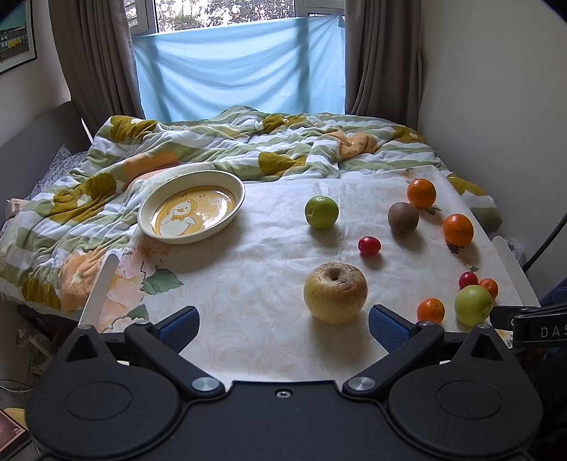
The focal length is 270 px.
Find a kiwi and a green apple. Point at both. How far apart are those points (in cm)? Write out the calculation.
Kiwi: at (402, 215), depth ≈ 38.0 cm
Green apple: at (321, 210), depth ≈ 38.8 cm
Offset in the image plane ≈ 12.8 cm
Depth offset = 38.8 - 38.0 = 0.8 cm
Total distance = √(offset in the image plane² + depth offset²) = √(12.8² + 0.8²) = 12.8 cm
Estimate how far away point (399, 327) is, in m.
0.104
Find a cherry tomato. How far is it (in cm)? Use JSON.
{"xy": [369, 245], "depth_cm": 36.0}
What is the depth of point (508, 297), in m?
0.285
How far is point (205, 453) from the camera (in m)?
0.039
